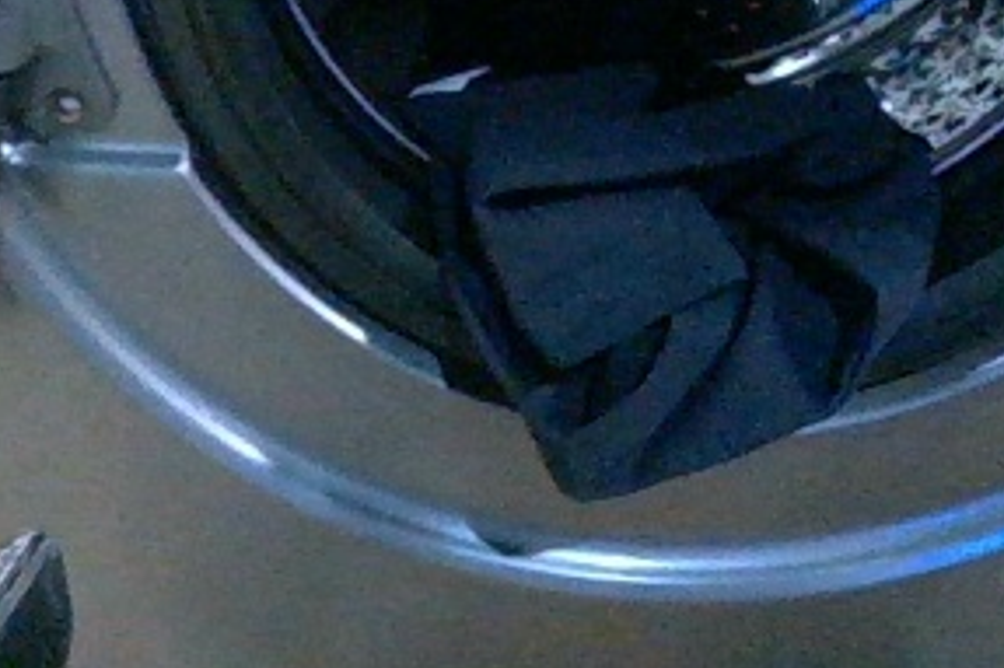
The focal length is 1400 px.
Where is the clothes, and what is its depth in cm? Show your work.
Position in the image: (676, 288)
Edge pixels: (454, 298), (936, 232)
Size in pixels = √((936 − 454)² + (298 − 232)²) = 486 px
Real size ≈ 17.0 cm
Depth = focal length × real size / size in pixels = 1400 × 17.0 / 486 = 49.0 cm
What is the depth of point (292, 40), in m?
0.486
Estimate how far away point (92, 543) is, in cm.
54.2
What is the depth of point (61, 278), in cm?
47.2
